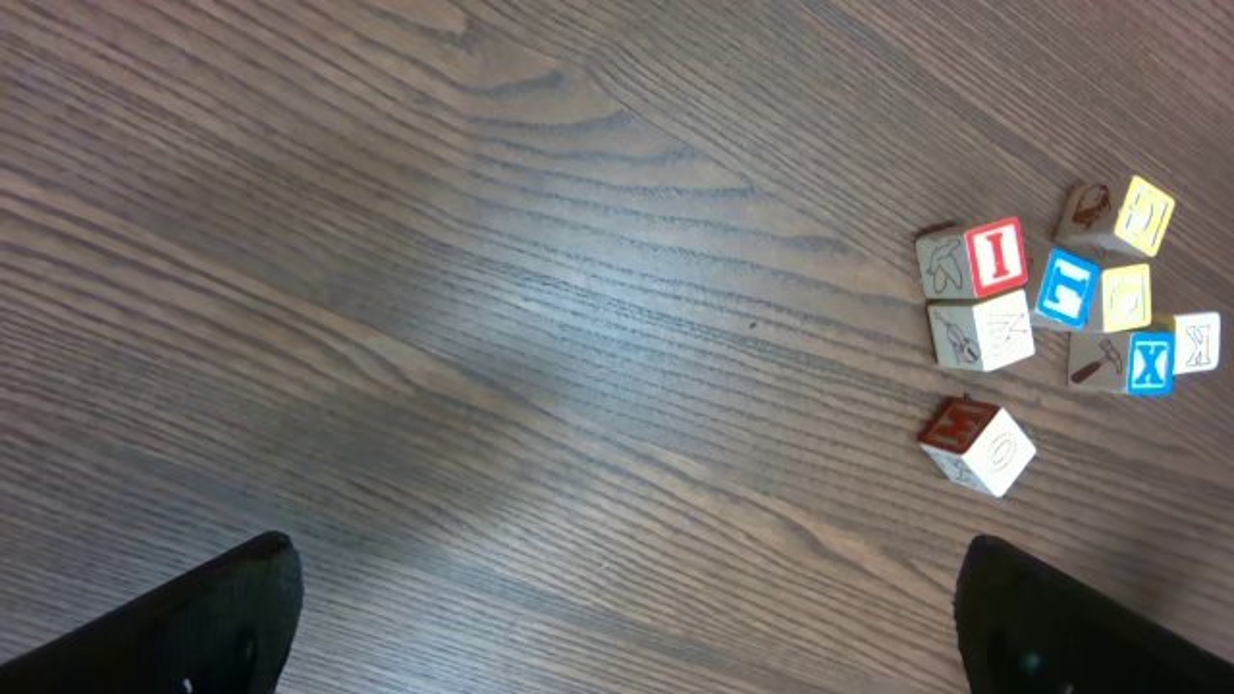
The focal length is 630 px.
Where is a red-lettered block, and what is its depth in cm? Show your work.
Location: (974, 442)
Edges: (951, 479), (1003, 410)
Apparent size = √((1003 - 951)² + (479 - 410)²) = 86 px
Physical size ≈ 4.1 cm
Distance from the camera = focal length × physical size / apparent size = 630 × 4.1 / 86 = 30.0 cm
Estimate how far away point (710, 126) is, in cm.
26.4
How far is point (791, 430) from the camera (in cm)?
28.4
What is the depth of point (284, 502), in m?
0.228
